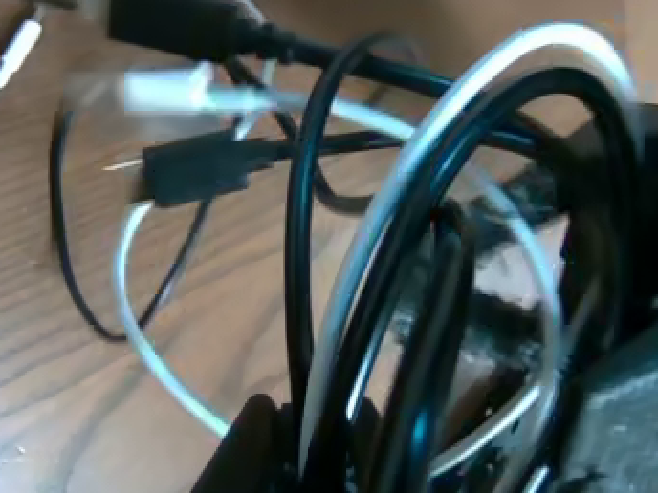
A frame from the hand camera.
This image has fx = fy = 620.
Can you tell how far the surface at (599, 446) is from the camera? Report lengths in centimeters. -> ~8.8 cm.
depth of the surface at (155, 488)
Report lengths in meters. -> ~0.275 m.
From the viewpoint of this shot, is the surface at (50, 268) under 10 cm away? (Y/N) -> N.
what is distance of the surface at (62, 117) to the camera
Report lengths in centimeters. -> ~22.9 cm.
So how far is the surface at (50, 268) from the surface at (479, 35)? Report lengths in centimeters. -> ~37.5 cm.
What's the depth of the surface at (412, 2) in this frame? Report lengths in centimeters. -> ~40.4 cm.
